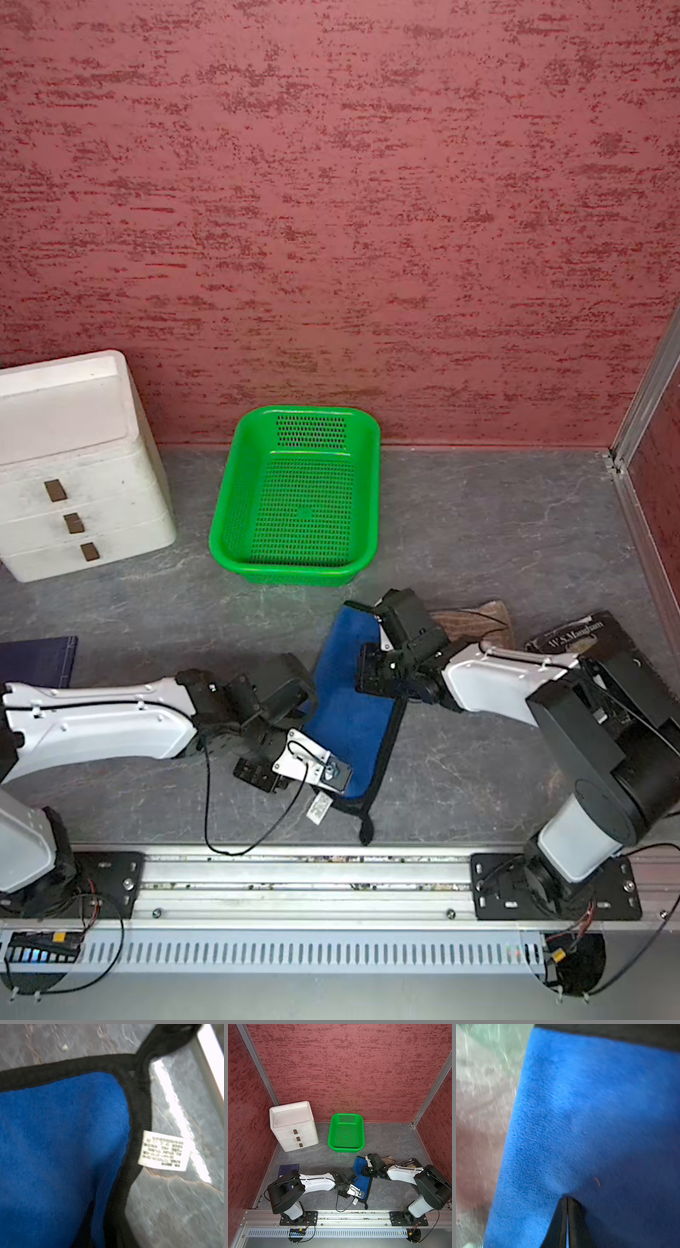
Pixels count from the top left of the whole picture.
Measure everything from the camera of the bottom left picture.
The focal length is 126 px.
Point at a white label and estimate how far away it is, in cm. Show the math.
Position in the image: (163, 1150)
Edges: (141, 1147), (189, 1157)
Apparent size = √((189 - 141)² + (1157 - 1147)²) = 49 px
Actual size ≈ 3.2 cm
Depth = focal length × actual size / apparent size = 126 × 3.2 / 49 = 8.2 cm
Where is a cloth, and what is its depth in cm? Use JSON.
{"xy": [33, 1140], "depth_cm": 10.2}
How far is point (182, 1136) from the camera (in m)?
0.084
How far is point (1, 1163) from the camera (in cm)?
10.6
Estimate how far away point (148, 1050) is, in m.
0.083
